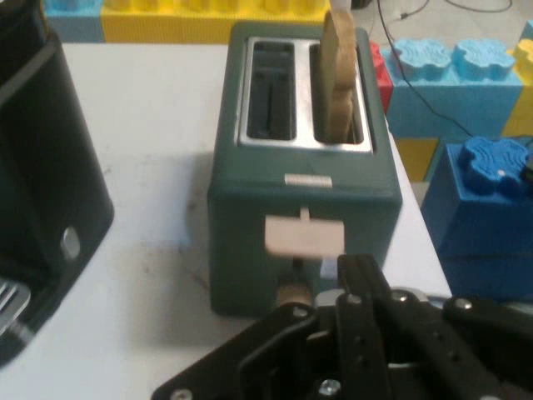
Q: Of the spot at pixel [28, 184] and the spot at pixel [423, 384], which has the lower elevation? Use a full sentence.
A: Of the spot at pixel [28, 184] and the spot at pixel [423, 384], the spot at pixel [28, 184] is lower.
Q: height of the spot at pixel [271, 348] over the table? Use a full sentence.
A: Measured up from the table, the spot at pixel [271, 348] is at 0.271 m.
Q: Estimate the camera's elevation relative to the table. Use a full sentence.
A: The camera is 0.383 m above the table.
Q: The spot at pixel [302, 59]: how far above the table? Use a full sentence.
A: Measured up from the table, the spot at pixel [302, 59] is at 0.163 m.
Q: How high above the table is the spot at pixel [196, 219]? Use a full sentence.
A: Measured up from the table, the spot at pixel [196, 219] is at 0.000 m.
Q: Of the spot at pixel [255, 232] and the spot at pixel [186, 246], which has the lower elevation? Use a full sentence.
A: Of the spot at pixel [255, 232] and the spot at pixel [186, 246], the spot at pixel [186, 246] is lower.
